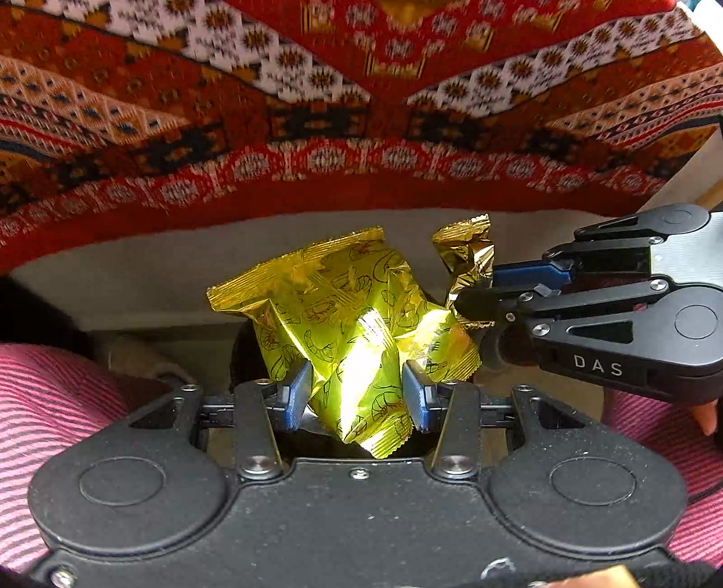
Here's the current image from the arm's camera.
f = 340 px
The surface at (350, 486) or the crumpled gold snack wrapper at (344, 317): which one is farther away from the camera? crumpled gold snack wrapper at (344, 317)
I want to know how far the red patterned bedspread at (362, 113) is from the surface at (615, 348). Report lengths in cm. 17.4
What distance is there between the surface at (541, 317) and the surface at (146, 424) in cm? 14.5
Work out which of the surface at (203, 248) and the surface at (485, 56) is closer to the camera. surface at (485, 56)
